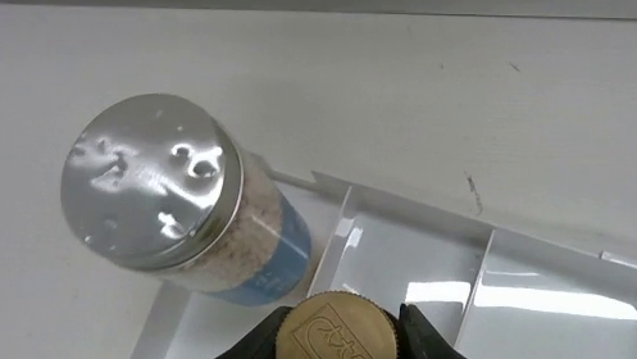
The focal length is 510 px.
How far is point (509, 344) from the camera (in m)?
0.275
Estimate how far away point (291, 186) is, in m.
0.312
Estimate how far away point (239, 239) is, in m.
0.176
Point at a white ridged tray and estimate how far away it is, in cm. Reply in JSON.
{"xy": [570, 325], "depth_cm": 27.4}
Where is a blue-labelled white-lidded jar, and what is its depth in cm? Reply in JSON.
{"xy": [163, 195], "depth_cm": 15.5}
